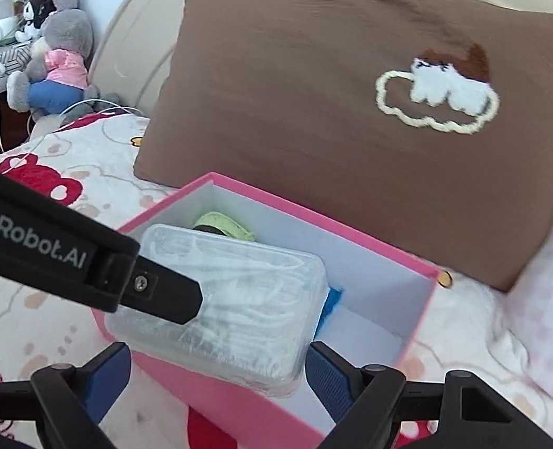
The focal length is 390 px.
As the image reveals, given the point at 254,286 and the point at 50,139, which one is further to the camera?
the point at 50,139

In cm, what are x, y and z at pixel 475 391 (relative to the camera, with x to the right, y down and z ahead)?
(5.1, 3.9, 8.1)

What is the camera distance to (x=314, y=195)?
20.55 inches

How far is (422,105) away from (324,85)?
5.06 inches

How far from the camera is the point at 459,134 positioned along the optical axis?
0.414 m

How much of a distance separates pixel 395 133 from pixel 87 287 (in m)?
0.436

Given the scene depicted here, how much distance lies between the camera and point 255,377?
119mm

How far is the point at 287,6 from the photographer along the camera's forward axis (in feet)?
1.704

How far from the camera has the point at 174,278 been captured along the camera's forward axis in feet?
0.414

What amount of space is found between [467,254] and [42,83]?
108.6 cm

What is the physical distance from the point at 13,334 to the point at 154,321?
0.346m

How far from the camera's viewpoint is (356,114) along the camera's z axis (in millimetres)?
470

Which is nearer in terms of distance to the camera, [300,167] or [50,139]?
[300,167]

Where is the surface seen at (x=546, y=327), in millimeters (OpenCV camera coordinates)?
(312, 103, 352)

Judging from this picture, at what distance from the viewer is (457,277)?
48.5 cm

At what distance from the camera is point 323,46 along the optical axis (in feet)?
1.597

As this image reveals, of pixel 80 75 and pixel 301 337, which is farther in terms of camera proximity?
pixel 80 75

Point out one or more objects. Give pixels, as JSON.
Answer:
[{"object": "clear box", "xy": [230, 298]}]
